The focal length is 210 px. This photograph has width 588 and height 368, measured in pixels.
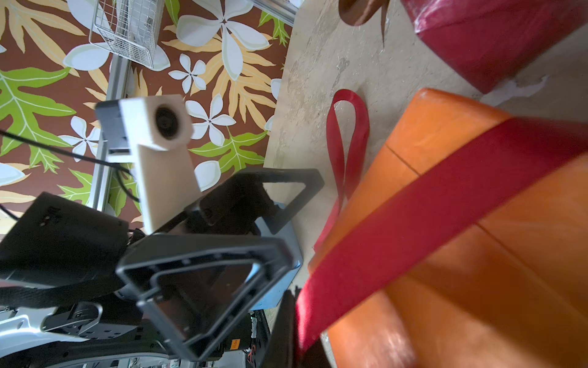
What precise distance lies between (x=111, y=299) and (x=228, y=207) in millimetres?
147

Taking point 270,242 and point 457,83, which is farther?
point 457,83

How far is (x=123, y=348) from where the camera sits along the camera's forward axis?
0.32 m

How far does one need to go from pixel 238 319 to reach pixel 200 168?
0.61 metres

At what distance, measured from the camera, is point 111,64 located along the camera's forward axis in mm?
503

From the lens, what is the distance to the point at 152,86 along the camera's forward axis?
0.56 metres

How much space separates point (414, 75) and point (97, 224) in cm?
29.4

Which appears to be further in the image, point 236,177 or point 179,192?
point 236,177

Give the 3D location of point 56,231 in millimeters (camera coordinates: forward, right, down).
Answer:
(138, -159, 30)

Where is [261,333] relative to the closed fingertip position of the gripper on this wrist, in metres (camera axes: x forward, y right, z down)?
(0.312, -0.063, 0.226)

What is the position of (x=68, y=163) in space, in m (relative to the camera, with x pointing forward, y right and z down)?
(0.520, -0.568, -0.047)

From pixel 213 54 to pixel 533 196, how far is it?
0.72 meters

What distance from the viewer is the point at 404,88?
0.20 meters

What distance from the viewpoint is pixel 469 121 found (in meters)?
0.08

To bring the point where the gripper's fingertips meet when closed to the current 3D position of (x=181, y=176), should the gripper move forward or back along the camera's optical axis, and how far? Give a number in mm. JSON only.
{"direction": "forward", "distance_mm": 60}

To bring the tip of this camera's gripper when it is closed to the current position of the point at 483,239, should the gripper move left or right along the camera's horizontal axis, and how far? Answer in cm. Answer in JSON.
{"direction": "right", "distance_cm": 6.1}

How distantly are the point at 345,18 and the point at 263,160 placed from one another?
590 millimetres

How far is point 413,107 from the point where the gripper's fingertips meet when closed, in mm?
103

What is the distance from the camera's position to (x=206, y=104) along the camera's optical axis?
0.62 meters

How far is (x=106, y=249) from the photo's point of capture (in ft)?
0.52

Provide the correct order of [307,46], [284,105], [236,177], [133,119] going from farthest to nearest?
[284,105] → [307,46] → [236,177] → [133,119]

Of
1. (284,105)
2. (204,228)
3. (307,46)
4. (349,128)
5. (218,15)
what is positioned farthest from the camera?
(218,15)

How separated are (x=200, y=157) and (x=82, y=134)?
0.912ft

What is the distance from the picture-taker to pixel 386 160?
108mm

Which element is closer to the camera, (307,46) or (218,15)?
(307,46)

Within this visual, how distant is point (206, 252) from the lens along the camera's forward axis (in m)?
0.10

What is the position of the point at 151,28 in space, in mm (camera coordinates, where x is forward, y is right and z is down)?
(424, -291, -298)
